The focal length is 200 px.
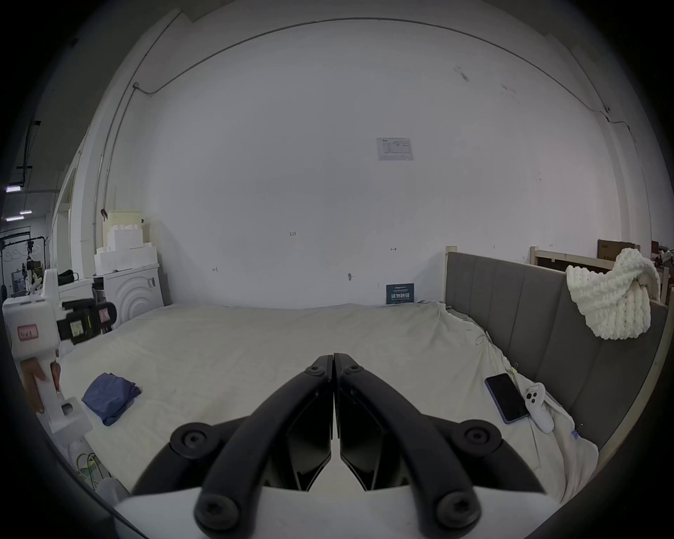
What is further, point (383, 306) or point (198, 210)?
point (198, 210)

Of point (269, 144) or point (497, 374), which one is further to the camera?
point (269, 144)

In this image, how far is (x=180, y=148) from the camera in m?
1.183

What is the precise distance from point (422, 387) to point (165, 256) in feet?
6.619

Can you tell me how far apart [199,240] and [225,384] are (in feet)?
3.998

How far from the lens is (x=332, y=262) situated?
120.3 centimetres

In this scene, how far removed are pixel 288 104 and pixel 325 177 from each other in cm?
66.7

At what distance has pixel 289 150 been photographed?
1.121 metres

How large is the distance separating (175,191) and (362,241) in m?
1.615

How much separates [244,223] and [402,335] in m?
1.156

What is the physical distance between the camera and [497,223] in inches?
41.28

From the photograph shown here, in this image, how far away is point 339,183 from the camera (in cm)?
112.8

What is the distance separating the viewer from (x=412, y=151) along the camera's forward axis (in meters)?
1.050

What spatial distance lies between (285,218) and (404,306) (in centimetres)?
88.5

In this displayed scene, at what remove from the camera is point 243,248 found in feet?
4.095

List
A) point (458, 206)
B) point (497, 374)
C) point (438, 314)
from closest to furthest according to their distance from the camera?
point (497, 374) < point (438, 314) < point (458, 206)

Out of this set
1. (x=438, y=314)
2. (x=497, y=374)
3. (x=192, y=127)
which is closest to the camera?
(x=497, y=374)

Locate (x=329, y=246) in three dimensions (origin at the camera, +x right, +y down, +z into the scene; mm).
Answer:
(-50, -142, 1190)

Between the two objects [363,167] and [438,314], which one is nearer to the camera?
[438,314]

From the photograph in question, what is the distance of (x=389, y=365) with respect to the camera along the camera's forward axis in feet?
1.842

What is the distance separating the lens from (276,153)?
1.131 metres

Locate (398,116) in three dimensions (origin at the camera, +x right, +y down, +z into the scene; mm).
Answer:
(403, -1005, 1014)

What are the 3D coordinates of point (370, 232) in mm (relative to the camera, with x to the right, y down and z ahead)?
(198, -223, 1154)
